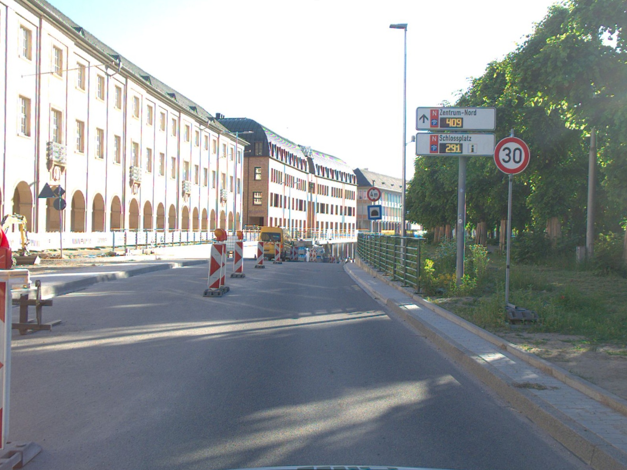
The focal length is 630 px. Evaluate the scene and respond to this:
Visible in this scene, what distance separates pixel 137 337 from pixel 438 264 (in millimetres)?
10718

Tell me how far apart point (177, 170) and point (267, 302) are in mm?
51943

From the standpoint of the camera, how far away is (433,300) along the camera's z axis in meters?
13.2

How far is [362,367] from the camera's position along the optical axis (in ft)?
24.5

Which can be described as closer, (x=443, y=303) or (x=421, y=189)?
(x=443, y=303)

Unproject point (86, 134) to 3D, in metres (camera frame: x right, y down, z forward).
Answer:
(-15.41, -6.47, 42.95)

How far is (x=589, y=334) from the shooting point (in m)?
8.88

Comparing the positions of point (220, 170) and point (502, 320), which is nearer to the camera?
point (502, 320)

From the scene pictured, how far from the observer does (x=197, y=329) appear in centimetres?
981

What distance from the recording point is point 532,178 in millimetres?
27675

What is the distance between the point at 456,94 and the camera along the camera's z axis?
40106 millimetres

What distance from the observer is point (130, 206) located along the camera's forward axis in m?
51.1

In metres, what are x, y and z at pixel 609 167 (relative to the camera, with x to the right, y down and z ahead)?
(9.10, -1.99, 19.47)

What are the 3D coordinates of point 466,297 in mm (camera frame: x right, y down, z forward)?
(3356, 1297, 13905)

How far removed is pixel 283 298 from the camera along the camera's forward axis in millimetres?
14848

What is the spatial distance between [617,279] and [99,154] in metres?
37.5

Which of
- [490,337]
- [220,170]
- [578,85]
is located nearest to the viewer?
[490,337]

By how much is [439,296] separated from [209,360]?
786 centimetres

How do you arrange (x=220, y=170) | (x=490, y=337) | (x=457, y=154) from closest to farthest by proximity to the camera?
(x=490, y=337)
(x=457, y=154)
(x=220, y=170)

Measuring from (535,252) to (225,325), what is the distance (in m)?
18.3

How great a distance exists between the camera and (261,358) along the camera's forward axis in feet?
25.3

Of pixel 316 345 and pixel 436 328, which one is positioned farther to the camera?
pixel 436 328

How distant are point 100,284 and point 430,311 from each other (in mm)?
9596
